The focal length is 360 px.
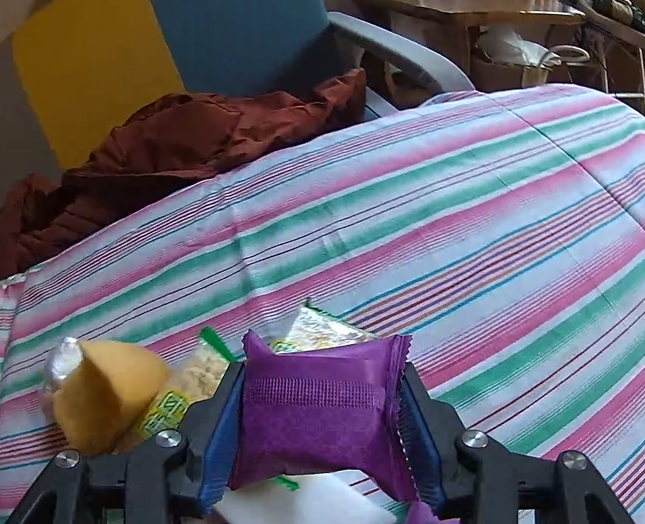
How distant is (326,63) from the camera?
76.9cm

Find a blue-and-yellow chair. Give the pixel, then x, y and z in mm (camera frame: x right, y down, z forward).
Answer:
[224,5], at (-216, -577, 622)

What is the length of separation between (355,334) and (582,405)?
0.488 ft

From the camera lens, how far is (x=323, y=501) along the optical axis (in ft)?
0.471

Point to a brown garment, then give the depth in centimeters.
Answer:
[189, 138], 42.0 centimeters

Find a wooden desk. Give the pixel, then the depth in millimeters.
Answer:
(455, 2), 638 millimeters

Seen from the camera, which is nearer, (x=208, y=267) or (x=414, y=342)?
(x=414, y=342)

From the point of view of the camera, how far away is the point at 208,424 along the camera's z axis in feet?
0.265

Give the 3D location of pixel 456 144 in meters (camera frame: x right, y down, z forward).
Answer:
(0.131, -0.117, 0.319)

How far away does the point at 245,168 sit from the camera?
1.167ft

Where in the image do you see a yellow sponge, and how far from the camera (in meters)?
(108, 393), 0.160 meters

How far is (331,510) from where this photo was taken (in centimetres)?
14.0

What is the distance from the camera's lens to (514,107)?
35.0 cm

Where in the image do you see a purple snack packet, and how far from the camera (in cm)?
(322, 416), 9.6 cm

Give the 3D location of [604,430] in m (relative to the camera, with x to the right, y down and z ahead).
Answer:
(0.167, 0.097, 0.142)

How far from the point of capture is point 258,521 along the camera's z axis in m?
0.140

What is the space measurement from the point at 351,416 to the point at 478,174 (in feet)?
0.867

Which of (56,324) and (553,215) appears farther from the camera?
(56,324)

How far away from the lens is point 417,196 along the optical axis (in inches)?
11.20

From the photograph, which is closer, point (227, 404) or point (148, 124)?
point (227, 404)

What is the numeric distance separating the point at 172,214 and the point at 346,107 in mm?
294

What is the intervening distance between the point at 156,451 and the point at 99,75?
2.858 ft
